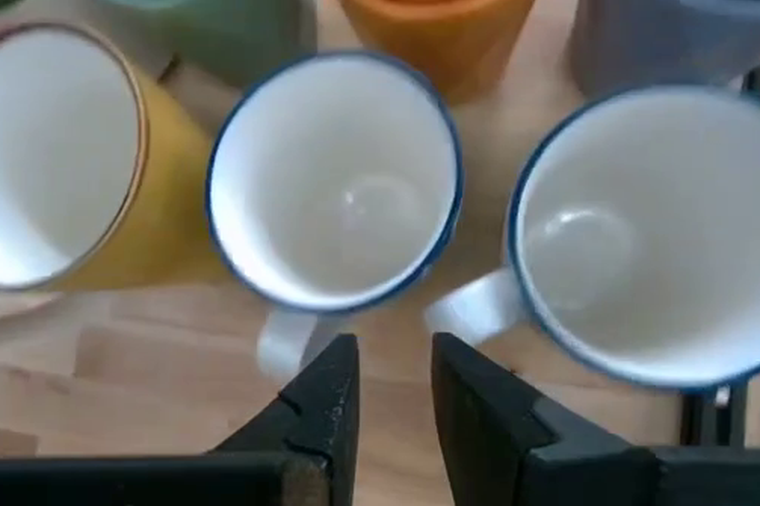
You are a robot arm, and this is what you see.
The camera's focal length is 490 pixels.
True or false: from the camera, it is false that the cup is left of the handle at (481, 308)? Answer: False
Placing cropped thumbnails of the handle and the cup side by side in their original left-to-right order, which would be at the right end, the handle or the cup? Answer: The handle
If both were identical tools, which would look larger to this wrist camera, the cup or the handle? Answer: The handle
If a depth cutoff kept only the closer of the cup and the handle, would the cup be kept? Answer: No
